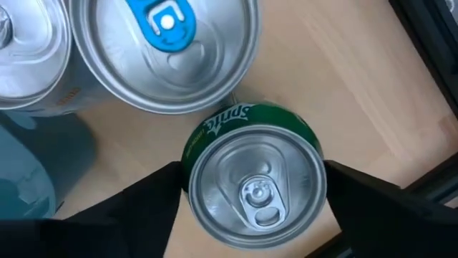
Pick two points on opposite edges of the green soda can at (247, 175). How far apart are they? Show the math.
True size ≈ 5.2 cm
Opposite edges: (189, 182), (324, 168)
Size in pixels = √((324 − 189)² + (182 − 168)²) = 136 px
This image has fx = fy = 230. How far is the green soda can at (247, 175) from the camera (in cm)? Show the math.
Distance from the camera = focal length × true size ÷ size in pixels = 230 × 5.2 ÷ 136 = 8.8 cm
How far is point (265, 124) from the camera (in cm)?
8.4
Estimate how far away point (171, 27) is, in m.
0.066
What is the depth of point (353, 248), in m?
0.082
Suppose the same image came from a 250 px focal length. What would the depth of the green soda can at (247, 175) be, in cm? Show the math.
Distance from the camera = focal length × true size ÷ size in pixels = 250 × 5.2 ÷ 136 = 9.6 cm
